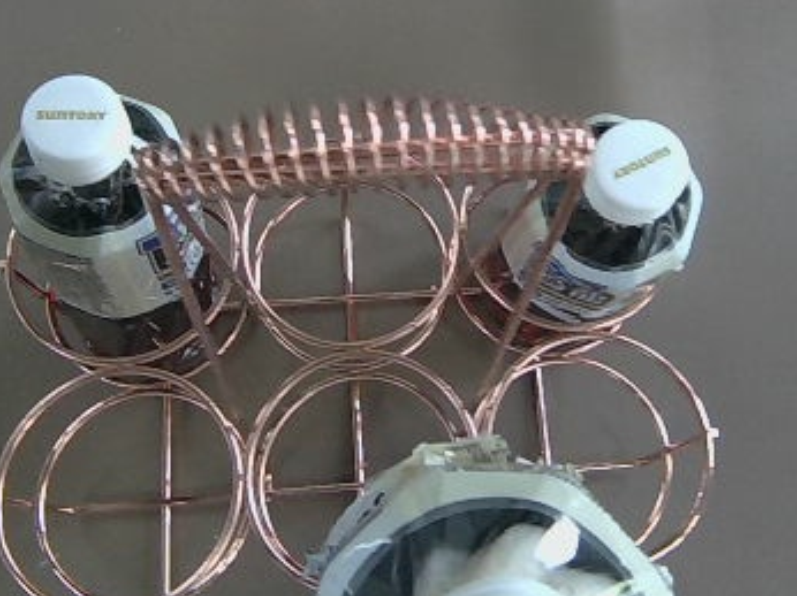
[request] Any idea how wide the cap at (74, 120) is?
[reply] Approximately 2.9 centimeters
